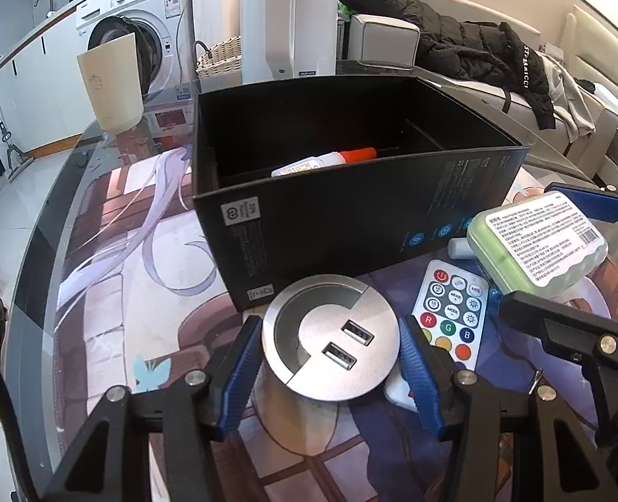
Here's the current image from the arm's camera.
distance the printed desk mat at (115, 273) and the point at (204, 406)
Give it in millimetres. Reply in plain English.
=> The 3D distance between the printed desk mat at (115, 273) and the point at (204, 406) comes to 131 millimetres.
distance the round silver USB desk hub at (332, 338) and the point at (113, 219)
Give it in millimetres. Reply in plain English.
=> The 3D distance between the round silver USB desk hub at (332, 338) and the point at (113, 219) comes to 191 millimetres.
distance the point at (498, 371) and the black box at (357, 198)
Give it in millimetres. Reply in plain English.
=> The 3D distance between the point at (498, 371) and the black box at (357, 198) comes to 113 millimetres.
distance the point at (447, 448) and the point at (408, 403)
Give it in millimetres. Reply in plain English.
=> The 3D distance between the point at (447, 448) and the point at (408, 403) comes to 31 millimetres.
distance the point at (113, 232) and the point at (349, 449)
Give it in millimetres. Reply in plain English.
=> The 3D distance between the point at (113, 232) and the point at (349, 449) comes to 206 millimetres.
